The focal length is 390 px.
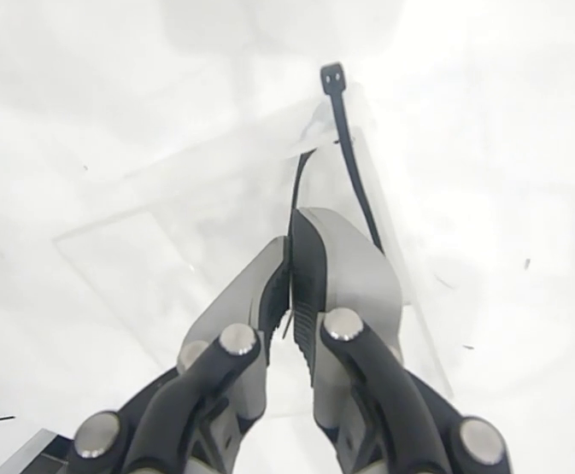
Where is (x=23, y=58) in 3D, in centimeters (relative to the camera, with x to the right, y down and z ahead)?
(-8.7, -5.9, 12.5)

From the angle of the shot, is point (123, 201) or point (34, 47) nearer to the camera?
point (34, 47)

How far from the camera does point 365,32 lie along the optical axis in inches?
4.14

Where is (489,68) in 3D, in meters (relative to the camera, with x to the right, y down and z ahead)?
(0.057, -0.047, 0.105)

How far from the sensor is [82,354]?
0.702 feet

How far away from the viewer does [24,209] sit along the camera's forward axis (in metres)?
0.161

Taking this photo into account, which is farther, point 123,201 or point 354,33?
point 123,201

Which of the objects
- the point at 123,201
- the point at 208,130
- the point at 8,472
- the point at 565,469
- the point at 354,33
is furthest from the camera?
the point at 8,472

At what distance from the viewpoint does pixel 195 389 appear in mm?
75

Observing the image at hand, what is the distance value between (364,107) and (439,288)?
3.02 inches

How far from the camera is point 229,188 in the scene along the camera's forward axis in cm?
13.9

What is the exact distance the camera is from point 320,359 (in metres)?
0.082

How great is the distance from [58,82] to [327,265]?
0.111 metres

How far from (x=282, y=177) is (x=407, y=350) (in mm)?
97

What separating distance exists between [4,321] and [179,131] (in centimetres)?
16.3

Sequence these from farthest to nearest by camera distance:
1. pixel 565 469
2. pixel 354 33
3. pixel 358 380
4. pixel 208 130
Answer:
pixel 565 469 → pixel 208 130 → pixel 354 33 → pixel 358 380

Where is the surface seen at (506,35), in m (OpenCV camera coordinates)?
(0.058, -0.054, 0.100)

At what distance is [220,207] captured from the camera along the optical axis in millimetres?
145

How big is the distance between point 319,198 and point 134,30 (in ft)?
0.257

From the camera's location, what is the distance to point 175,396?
74mm

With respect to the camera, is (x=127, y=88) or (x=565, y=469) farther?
(x=565, y=469)

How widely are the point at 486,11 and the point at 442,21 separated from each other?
11mm

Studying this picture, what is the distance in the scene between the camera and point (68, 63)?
12.4 centimetres
